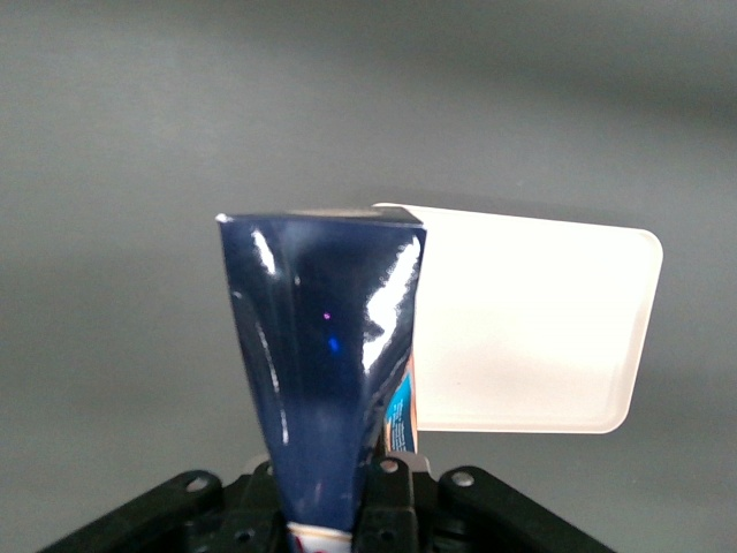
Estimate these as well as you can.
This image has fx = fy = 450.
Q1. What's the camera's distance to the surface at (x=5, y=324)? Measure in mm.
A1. around 427 millimetres

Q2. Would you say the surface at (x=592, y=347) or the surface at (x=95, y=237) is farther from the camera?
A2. the surface at (x=592, y=347)

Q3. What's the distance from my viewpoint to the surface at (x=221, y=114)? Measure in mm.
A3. around 413 millimetres

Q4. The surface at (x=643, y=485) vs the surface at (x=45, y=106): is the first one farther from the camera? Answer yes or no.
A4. yes

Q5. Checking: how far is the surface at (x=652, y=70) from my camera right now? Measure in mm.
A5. around 452 millimetres

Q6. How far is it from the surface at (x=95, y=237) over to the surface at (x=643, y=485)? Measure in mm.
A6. around 670 millimetres

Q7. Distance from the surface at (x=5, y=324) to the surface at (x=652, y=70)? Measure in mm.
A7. around 689 millimetres

